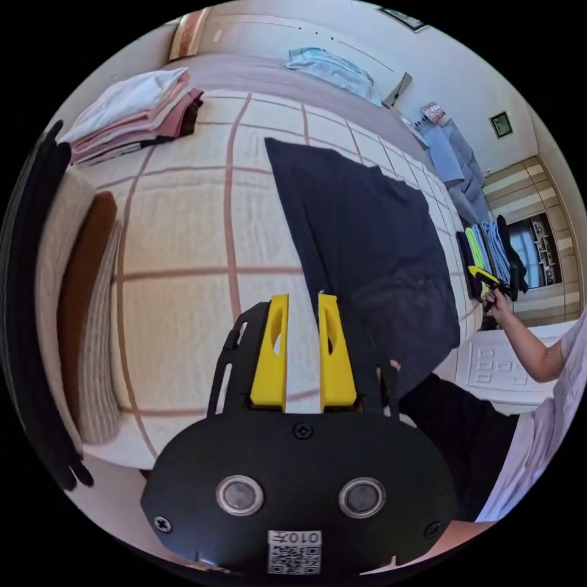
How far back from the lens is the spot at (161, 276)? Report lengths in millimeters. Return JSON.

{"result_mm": 185}

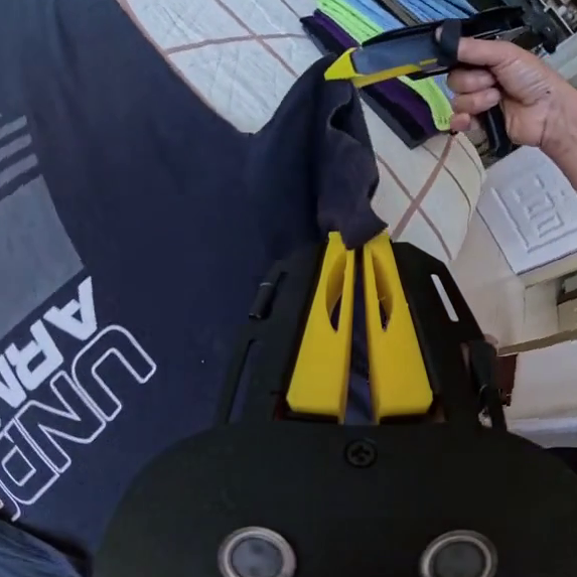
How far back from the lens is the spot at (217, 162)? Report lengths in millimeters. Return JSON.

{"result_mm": 237}

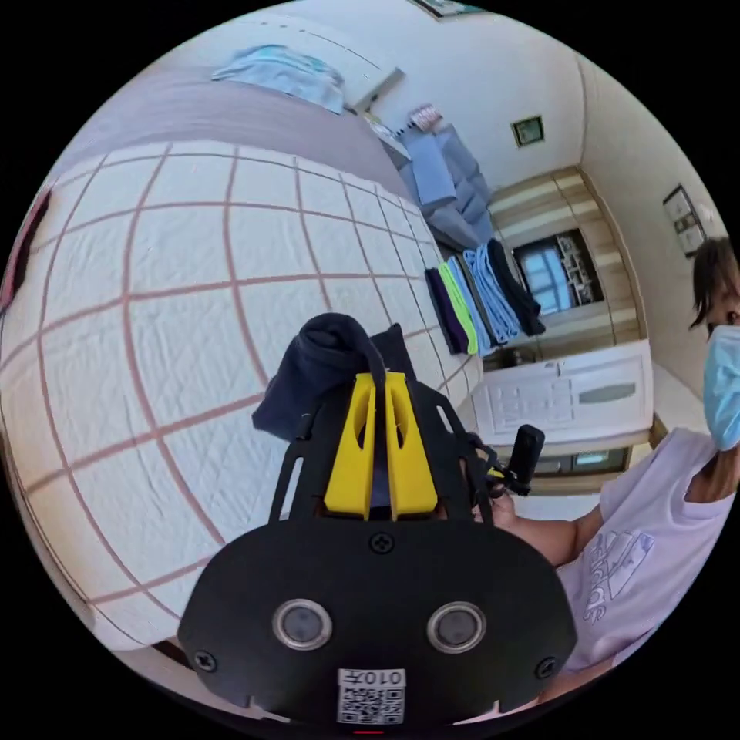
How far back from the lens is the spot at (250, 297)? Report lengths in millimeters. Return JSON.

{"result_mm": 280}

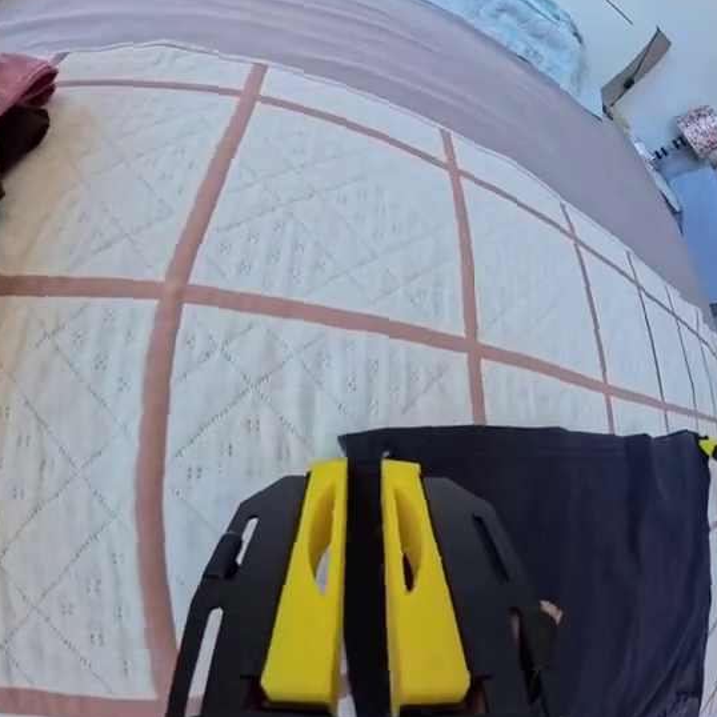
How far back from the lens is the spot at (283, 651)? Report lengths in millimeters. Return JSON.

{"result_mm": 54}

